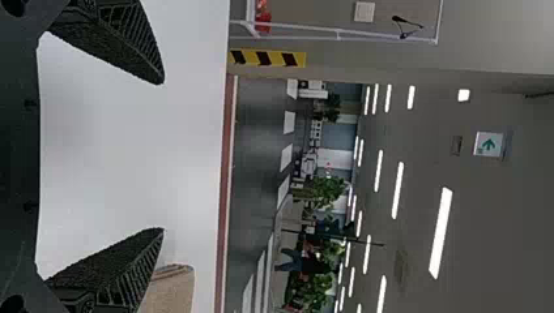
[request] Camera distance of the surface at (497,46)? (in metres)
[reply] 1.75 m
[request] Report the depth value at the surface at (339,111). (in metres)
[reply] 12.62 m
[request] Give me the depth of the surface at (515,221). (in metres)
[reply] 2.44 m
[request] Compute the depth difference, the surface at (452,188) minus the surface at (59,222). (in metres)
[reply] 3.44 m
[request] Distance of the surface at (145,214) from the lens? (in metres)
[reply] 0.33 m
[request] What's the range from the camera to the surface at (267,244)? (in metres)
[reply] 5.91 m
